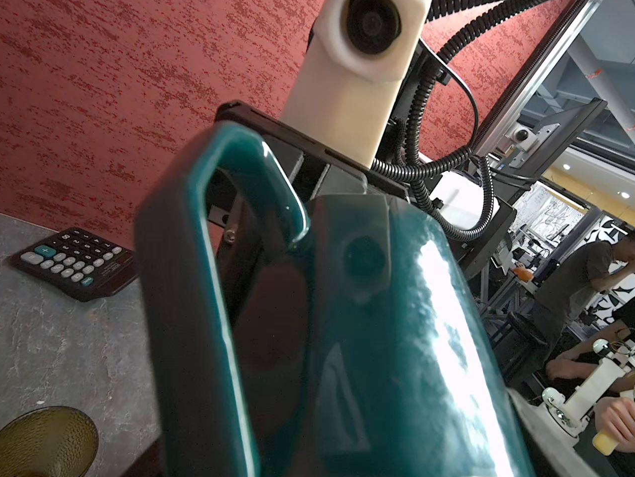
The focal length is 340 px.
- If one arm comes in from the left edge of the photo and another from the right, which arm is farther from the black calculator, right or left?
- Right
- Scanning this photo from bottom to top, which of the black calculator or the amber tumbler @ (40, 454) do you reach last?
- The black calculator
- Suppose the amber tumbler and the black calculator were shifted, keeping their distances from the camera, so it looked straight through both. Which would be at the back, the black calculator or the amber tumbler?
- The black calculator
- Advising a photographer using on-camera flash on two matching objects: which risks being overexposed, the black calculator or the amber tumbler?
- The amber tumbler
- Which side of the image has the amber tumbler in it, left or right?
- Left
